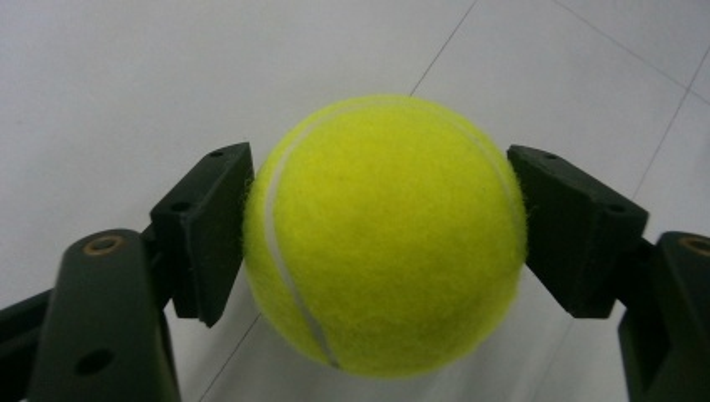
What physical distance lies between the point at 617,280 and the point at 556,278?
1.3 cm

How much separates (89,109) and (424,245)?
0.391 ft

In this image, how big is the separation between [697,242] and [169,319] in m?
0.134

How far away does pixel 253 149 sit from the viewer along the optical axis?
4.91 inches

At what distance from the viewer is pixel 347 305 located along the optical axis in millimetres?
78

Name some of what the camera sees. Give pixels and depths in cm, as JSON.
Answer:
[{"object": "yellow tennis ball", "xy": [385, 233], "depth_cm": 7.7}]

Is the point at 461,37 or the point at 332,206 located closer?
the point at 332,206

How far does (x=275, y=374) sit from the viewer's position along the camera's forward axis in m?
0.114

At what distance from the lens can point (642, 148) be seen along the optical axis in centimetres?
14.3

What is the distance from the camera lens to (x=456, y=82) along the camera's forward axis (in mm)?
138

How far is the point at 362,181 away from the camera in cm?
7.9

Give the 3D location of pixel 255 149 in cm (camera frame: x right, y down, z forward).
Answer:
(-3.4, -1.8, 12.5)

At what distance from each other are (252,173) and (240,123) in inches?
1.21

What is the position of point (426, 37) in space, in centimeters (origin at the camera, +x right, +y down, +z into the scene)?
(2.7, -6.3, 14.0)

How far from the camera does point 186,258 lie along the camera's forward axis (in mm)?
74

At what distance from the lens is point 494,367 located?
122mm

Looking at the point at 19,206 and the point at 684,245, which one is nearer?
the point at 684,245

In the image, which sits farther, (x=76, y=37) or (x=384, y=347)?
(x=76, y=37)
